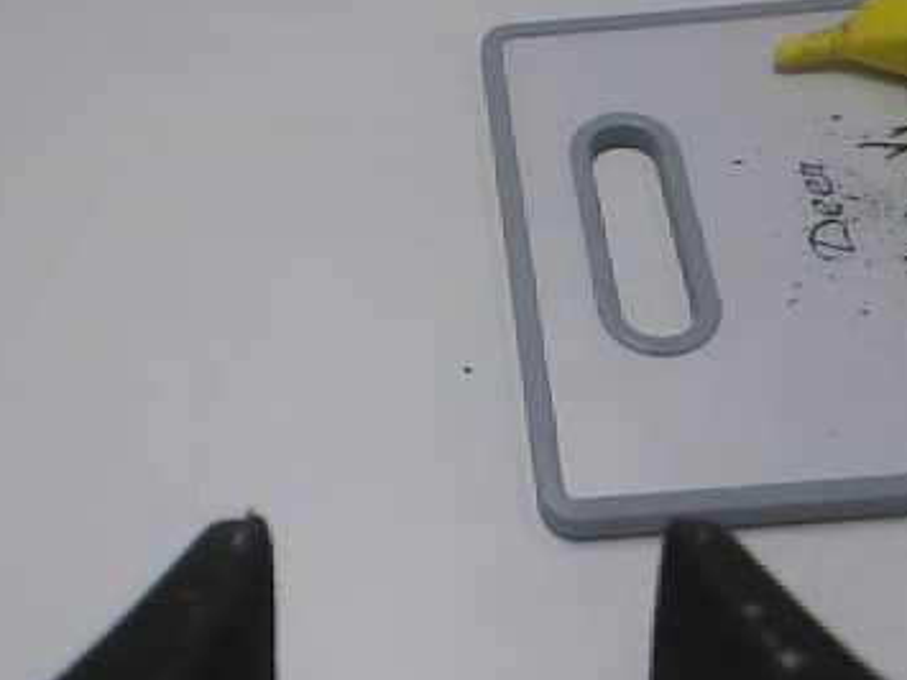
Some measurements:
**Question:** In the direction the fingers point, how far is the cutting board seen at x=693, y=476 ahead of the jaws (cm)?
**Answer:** That'd be 23.2 cm.

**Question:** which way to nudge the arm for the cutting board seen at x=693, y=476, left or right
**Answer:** Right.

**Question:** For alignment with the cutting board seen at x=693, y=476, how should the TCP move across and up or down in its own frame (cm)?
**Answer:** Go 7.2 cm to the right and 11.4 cm down.

